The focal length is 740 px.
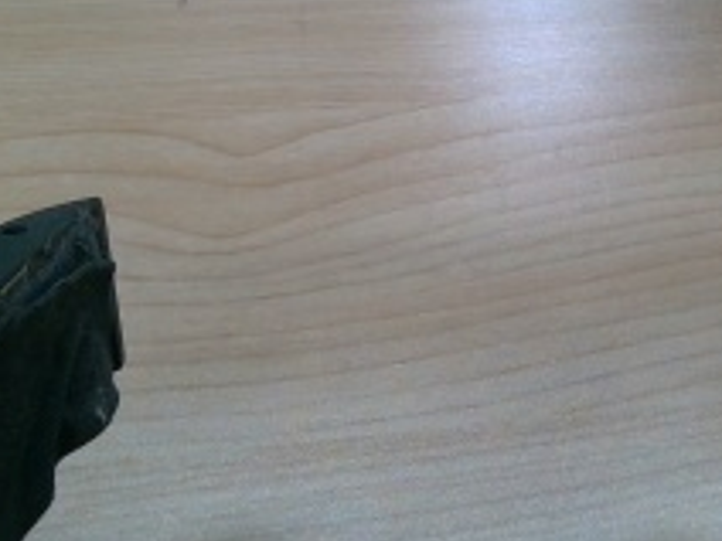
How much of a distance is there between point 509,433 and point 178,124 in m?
0.109

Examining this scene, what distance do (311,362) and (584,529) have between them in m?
0.054

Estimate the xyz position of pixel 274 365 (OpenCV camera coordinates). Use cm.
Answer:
(-1.6, 1.7, 13.8)

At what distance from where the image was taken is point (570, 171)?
16.6cm

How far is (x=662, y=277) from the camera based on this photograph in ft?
0.480

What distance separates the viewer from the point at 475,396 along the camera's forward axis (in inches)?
5.21

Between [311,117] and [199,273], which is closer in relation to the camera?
[199,273]

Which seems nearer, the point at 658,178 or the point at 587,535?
the point at 587,535

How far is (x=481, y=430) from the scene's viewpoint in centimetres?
12.8

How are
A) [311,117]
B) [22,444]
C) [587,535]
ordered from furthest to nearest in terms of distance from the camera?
[311,117] → [587,535] → [22,444]

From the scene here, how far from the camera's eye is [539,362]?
0.136m

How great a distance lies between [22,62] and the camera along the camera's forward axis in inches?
7.87

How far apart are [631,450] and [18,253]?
99mm

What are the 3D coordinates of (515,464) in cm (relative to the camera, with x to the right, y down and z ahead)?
(2.6, 3.2, 12.4)

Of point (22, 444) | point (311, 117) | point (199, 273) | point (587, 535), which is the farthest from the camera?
point (311, 117)

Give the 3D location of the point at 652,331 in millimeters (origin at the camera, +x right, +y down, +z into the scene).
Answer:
(55, 12, 138)

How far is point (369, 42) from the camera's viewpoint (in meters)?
0.200

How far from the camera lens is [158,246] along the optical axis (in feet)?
0.515

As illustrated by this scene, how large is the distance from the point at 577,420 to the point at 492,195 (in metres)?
0.055

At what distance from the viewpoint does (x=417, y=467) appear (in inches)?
4.91

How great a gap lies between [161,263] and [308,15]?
0.094 meters

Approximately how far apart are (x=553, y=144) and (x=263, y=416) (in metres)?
0.092

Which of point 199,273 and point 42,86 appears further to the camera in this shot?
point 42,86
